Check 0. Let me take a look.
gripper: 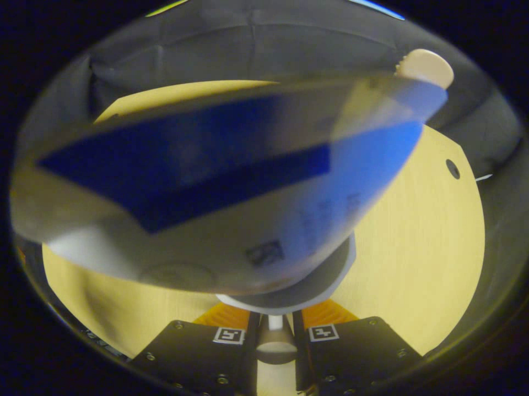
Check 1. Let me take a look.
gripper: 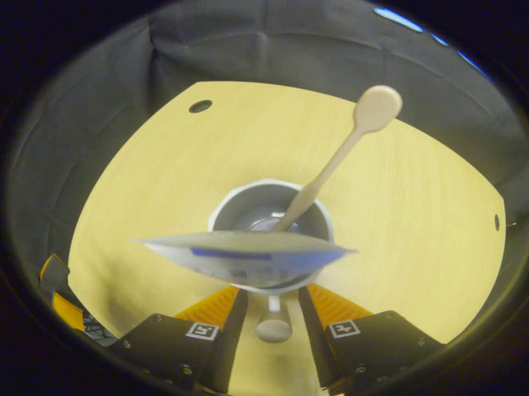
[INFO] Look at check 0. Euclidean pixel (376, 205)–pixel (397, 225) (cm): 4.3
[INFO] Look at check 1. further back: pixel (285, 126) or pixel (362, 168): pixel (285, 126)
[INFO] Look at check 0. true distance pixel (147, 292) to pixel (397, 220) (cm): 33.2
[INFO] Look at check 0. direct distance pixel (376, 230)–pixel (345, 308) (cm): 10.9
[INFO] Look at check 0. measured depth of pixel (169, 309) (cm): 14.4
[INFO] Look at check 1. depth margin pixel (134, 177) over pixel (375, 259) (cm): 7.6
